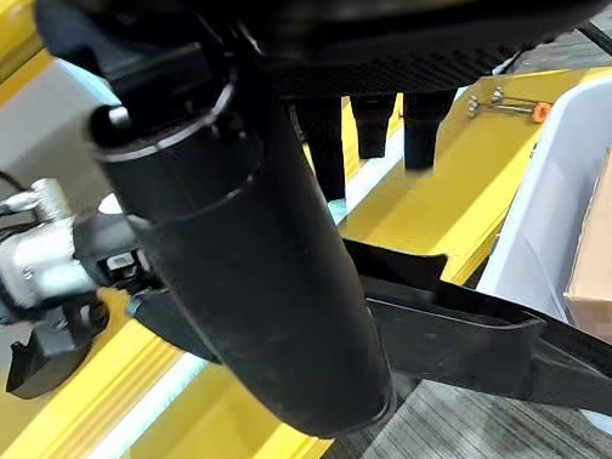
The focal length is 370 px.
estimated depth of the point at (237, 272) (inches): 2.6
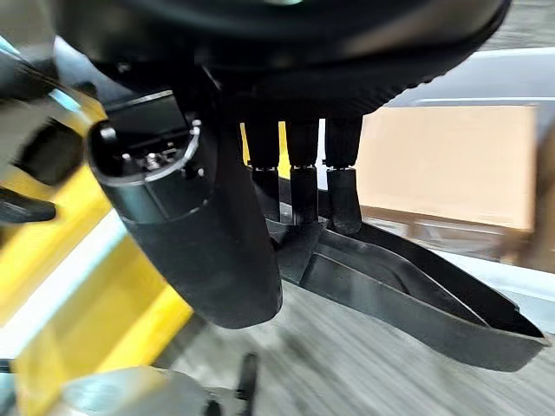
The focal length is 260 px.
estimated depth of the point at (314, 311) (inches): 31.2
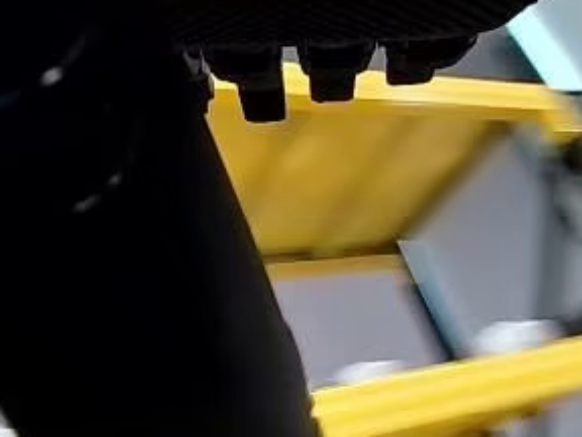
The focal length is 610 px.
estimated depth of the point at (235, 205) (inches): 3.2
